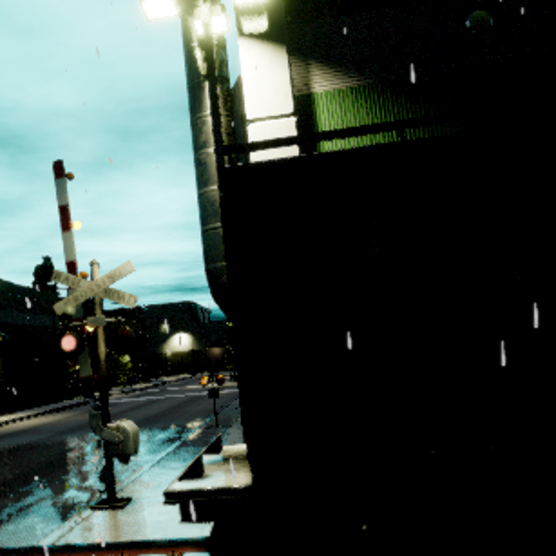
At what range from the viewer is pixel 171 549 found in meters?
8.36

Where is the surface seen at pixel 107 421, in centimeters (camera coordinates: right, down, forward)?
(-363, 301, 1175)

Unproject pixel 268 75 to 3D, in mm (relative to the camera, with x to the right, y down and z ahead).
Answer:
(-263, -4051, 11755)

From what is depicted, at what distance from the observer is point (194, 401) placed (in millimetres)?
43621

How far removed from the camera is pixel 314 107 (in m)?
11.9

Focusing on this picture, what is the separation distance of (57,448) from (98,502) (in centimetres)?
1308

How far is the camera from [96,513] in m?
11.1

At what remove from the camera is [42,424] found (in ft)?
114

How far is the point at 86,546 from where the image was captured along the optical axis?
333 inches

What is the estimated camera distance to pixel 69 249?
1226 centimetres

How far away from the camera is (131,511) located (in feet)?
36.3

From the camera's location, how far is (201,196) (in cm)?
1259

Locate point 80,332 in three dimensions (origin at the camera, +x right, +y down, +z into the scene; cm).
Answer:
(-423, 115, 1181)
